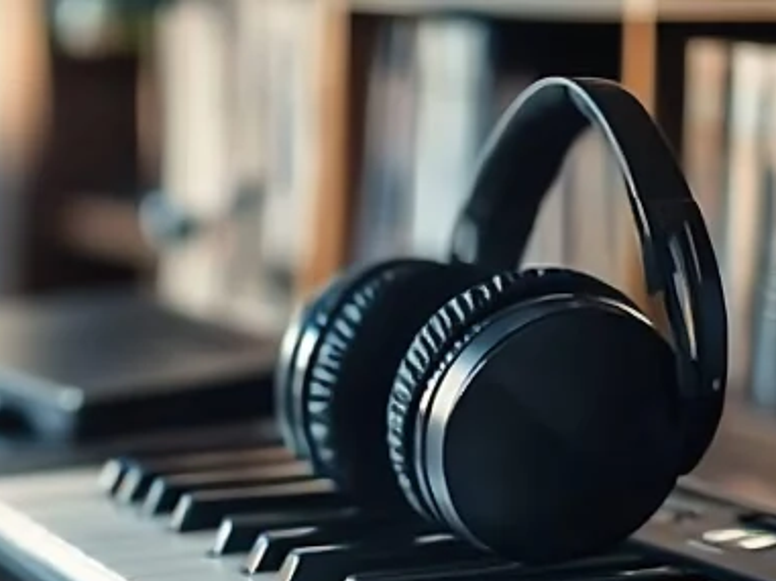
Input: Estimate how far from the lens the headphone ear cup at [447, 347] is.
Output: approximately 88.6cm
